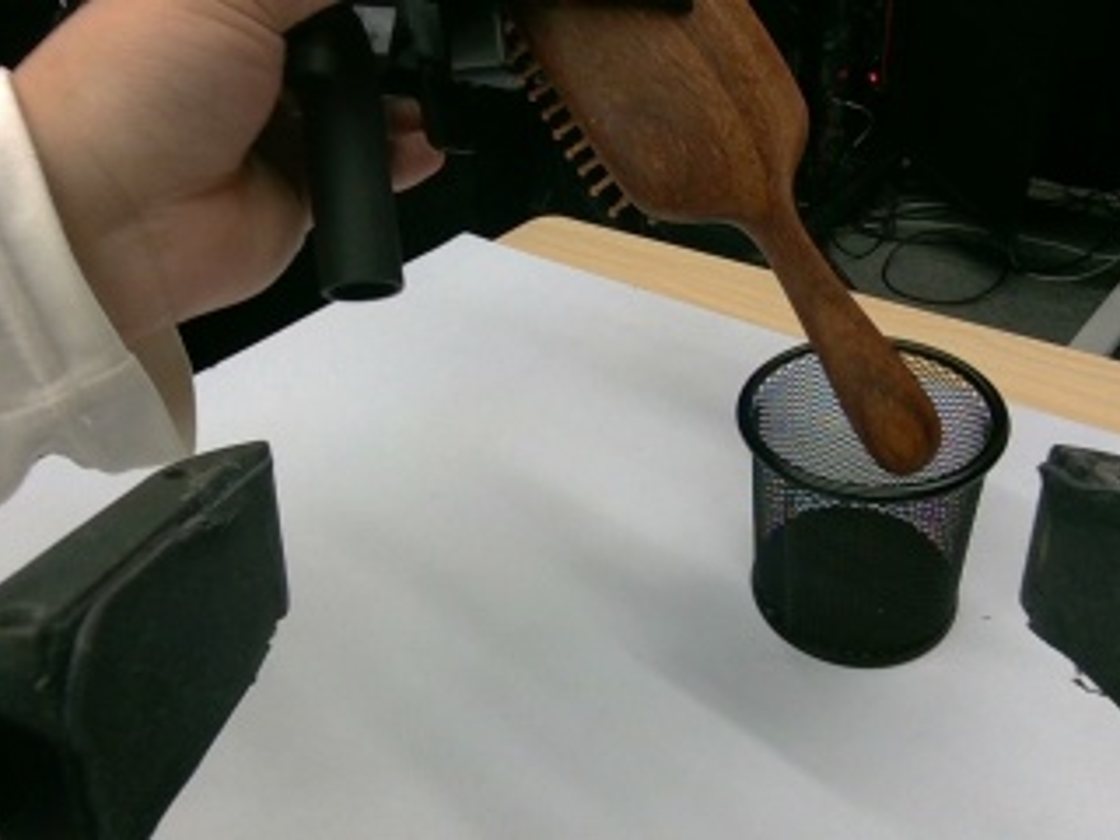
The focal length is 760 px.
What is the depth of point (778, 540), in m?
0.280
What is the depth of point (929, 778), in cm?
25.9
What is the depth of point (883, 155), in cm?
194.1
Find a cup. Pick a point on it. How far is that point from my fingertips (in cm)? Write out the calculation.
Where the fingertips would meet: pixel (643, 463), depth ~ 11.2 cm
Cup: pixel (859, 526), depth ~ 25.0 cm
Ahead = object depth - fingertip depth = 25.0 - 11.2 = 13.8 cm
Right of the fingertips ~ 8.2 cm
Down from the fingertips ~ 2.9 cm
Distance = sqrt(ahead**2 + right**2 + down**2) = sqrt(13.8**2 + 8.2**2 + 2.9**2) = 16.3 cm
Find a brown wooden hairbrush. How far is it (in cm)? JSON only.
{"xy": [673, 89], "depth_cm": 23.5}
